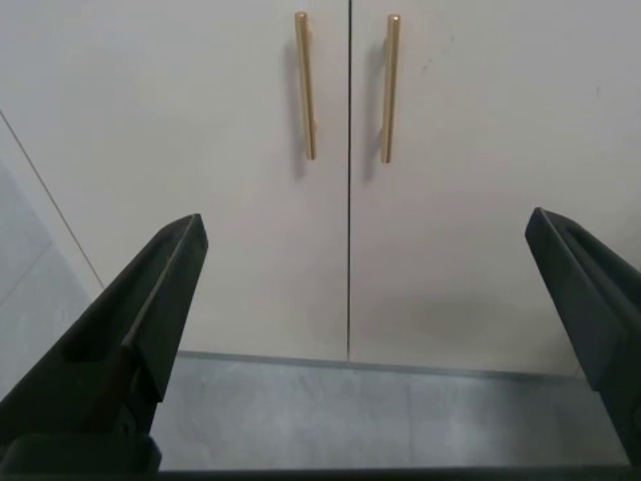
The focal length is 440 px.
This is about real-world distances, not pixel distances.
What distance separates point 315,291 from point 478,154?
29.6cm

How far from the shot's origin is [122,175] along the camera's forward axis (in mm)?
513

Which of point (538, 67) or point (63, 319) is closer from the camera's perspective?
point (538, 67)

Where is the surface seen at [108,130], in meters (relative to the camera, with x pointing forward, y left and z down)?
(0.472, 0.230, -0.120)

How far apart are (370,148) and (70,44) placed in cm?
30.5

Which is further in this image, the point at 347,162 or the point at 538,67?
the point at 347,162

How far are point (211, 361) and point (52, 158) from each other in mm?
493

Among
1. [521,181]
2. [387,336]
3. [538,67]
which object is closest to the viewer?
[538,67]

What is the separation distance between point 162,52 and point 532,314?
1.879 feet

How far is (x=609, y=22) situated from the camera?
34.8 centimetres

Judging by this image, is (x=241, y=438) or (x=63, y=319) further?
(x=241, y=438)

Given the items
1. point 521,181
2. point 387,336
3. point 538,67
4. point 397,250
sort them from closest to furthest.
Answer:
point 538,67, point 521,181, point 397,250, point 387,336

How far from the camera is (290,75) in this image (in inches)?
16.09

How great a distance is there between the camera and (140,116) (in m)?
0.456

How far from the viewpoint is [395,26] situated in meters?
0.349

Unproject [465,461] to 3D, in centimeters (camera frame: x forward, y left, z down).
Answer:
(70.6, -24.2, 37.2)

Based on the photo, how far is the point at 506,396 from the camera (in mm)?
787

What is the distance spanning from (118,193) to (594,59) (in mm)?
526

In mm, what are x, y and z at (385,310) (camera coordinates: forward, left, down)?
(635, -94, 104)

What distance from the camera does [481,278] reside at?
1.868 ft

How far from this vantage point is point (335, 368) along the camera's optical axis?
0.841 m

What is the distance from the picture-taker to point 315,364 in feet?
2.762

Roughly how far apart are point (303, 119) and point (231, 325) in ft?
1.336
